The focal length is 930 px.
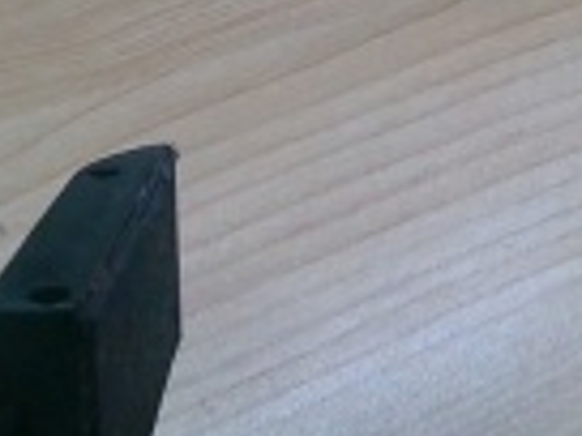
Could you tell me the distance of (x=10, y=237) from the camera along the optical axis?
16.0 centimetres

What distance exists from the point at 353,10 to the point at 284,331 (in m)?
0.086

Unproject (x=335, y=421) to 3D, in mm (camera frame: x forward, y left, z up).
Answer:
(141, -7, -30)

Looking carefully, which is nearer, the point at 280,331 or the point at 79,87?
the point at 280,331

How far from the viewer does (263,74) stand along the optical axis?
0.624ft

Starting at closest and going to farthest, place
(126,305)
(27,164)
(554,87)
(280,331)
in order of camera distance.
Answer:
(126,305) < (280,331) < (27,164) < (554,87)

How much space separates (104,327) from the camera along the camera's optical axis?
0.243 ft

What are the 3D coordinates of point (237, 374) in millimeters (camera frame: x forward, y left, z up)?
(145, 8, -24)

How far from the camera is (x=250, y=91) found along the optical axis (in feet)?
0.613

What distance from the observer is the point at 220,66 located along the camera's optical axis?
191 mm

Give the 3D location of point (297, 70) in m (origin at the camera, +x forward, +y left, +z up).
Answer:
(0.191, -0.001, 0.031)

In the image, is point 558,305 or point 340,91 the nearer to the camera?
point 558,305

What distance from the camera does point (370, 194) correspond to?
0.559ft

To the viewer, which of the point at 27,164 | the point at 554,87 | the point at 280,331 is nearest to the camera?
the point at 280,331

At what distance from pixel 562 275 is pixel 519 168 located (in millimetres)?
25

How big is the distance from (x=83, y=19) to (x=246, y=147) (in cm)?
5.1

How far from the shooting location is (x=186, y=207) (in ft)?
0.545

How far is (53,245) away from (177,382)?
67mm

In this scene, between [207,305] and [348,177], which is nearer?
[207,305]

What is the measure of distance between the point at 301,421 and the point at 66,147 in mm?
70

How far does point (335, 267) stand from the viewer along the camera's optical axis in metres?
0.159

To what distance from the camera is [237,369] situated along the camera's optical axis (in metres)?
0.146
